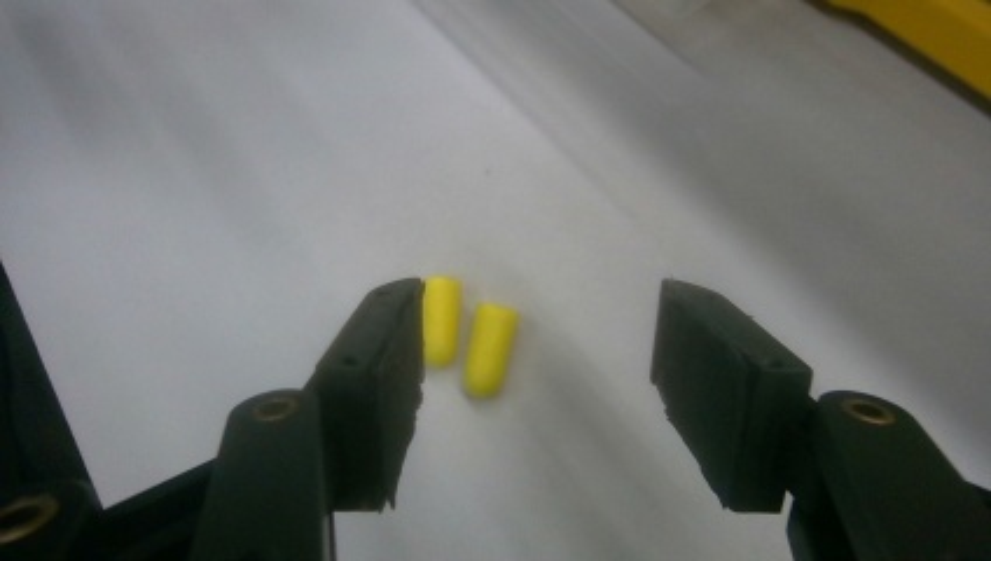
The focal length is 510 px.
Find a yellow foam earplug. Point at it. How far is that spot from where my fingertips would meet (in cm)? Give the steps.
Where the fingertips would meet: at (534, 309), depth ~ 11.2 cm
Yellow foam earplug: at (496, 319), depth ~ 14.4 cm
Forward = object depth - fingertip depth = 14.4 - 11.2 = 3.2 cm
Right of the fingertips ~ -0.8 cm
Down from the fingertips ~ 0.4 cm
Total distance = sqrt(forward**2 + right**2 + down**2) = sqrt(3.2**2 + (-0.8)**2 + 0.4**2) = 3.3 cm
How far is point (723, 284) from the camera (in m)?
0.153
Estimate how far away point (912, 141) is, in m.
0.168
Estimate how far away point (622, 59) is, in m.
0.184
